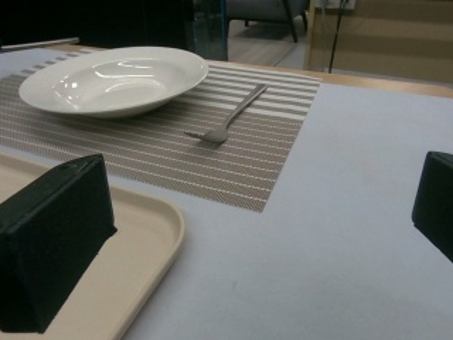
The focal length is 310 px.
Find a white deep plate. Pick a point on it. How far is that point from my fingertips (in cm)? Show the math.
Where the fingertips would meet: at (264, 187), depth ≈ 11.2 cm
White deep plate: at (109, 82), depth ≈ 41.5 cm
Forward = object depth - fingertip depth = 41.5 - 11.2 = 30.3 cm
Right of the fingertips ≈ -18.5 cm
Down from the fingertips ≈ -12.4 cm
Total distance = sqrt(forward^2 + right^2 + down^2) = sqrt(30.3^2 + (-18.5)^2 + (-12.4)^2) = 37.6 cm
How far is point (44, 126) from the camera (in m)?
0.338
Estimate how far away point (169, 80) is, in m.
0.407
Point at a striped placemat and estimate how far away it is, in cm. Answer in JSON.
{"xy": [227, 173], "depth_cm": 26.6}
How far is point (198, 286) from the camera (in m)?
0.180
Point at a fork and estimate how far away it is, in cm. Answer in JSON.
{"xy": [217, 136], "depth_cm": 31.3}
